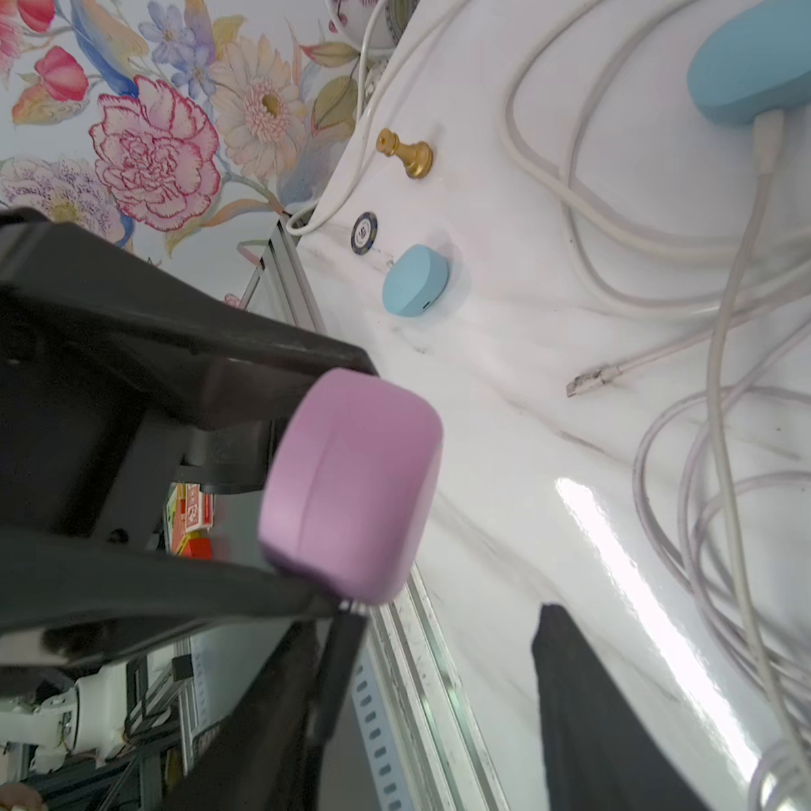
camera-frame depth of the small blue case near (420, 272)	34.7 cm
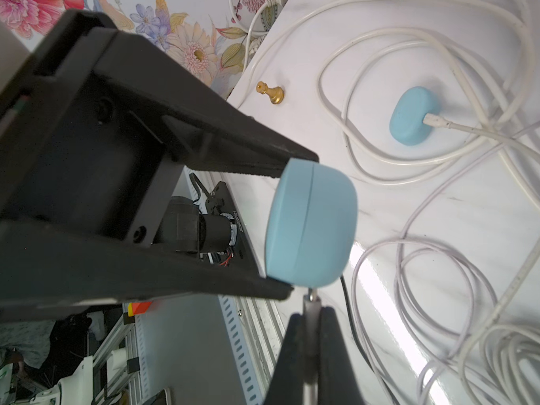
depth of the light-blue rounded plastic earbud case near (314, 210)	7.4 cm
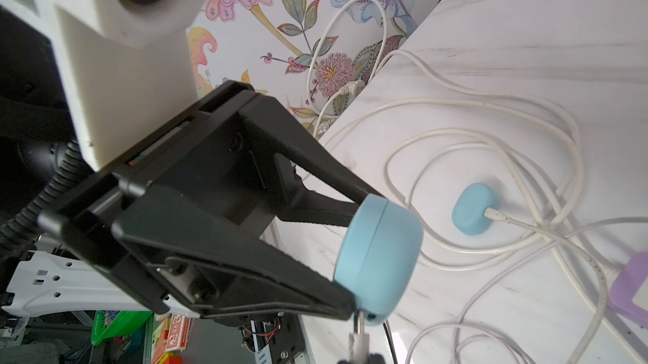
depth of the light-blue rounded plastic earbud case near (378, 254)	9.3 cm
